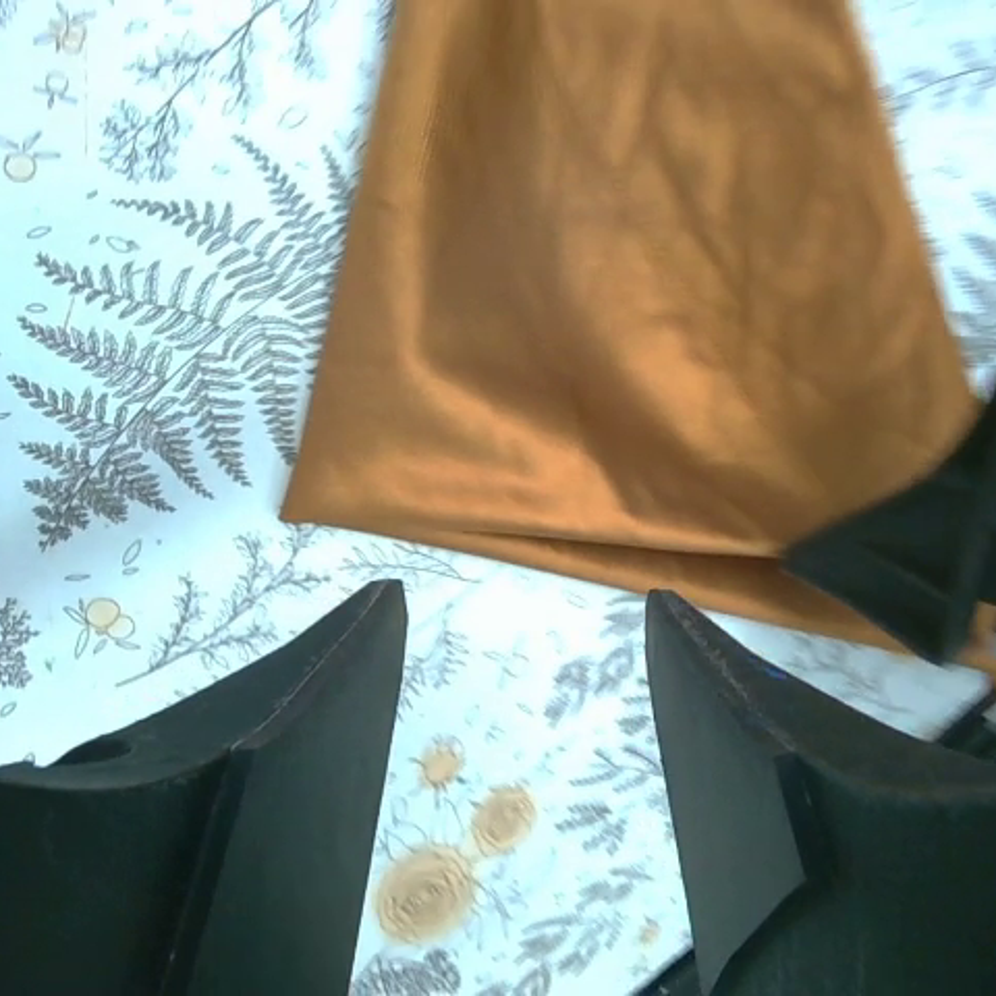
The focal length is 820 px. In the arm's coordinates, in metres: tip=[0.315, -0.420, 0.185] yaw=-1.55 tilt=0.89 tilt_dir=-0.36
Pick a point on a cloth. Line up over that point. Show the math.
Cloth: at (640, 343)
Spot straight below the gripper: (350, 527)
Error right in the picture ~ 0.112 m
Error up in the picture ~ 0.070 m
Picture right, in the arm's axes = (cos(yaw), sin(yaw)) = (cos(-1.55), sin(-1.55)) = (0.021, -1.000)
Picture up, in the arm's axes = (-sin(yaw), cos(yaw)) = (1.000, 0.021)
Move = error right * picture right + error up * picture up = 0.112 * (0.021, -1.000) + 0.070 * (1.000, 0.021) = (0.072, -0.111) m
Target = tip + move = (0.315, -0.420) + (0.072, -0.111) = (0.387, -0.531) m
Length of the move = sqrt(0.072**2 + (-0.111)**2) = 0.132 m
Lined up to begin with (within 0.02 m)? 0.132 >= 0.02, so no
